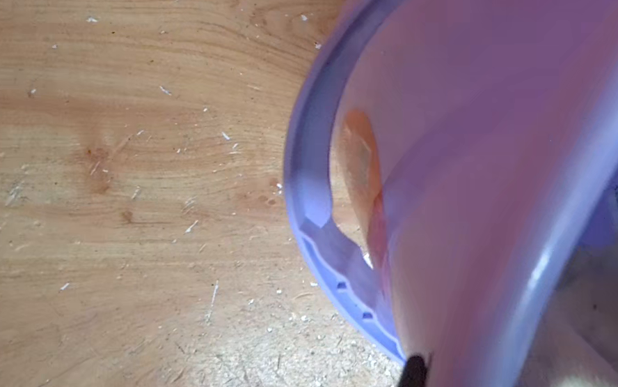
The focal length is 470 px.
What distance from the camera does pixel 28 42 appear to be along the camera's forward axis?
29.6 cm

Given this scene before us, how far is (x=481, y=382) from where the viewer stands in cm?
6.0

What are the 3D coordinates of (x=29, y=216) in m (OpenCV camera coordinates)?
(-0.141, 0.007, 0.312)

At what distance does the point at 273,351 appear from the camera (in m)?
0.332

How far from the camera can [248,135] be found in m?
0.309

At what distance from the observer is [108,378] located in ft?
1.081

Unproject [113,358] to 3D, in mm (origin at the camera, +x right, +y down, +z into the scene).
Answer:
(-102, 84, 327)

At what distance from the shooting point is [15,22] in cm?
29.4

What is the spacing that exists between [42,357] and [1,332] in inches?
0.91

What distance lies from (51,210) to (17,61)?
0.250ft

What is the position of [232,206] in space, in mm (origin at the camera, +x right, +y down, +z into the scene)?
(-42, 5, 315)

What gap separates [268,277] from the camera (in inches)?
12.76

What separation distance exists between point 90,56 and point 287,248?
0.150 m

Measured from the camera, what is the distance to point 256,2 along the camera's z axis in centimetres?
29.5

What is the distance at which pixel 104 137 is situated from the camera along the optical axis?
1.002 feet

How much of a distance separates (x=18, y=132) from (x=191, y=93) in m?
0.084

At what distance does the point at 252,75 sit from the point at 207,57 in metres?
0.026
